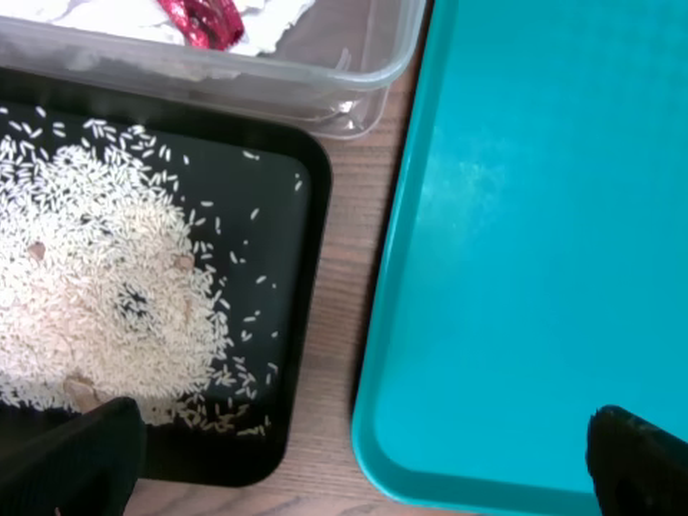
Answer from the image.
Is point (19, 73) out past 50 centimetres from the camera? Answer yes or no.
No
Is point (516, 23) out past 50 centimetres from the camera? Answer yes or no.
No
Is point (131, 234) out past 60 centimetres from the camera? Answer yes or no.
No
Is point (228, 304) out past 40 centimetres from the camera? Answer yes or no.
No
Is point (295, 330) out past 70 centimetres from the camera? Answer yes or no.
No
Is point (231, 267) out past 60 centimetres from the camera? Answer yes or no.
No
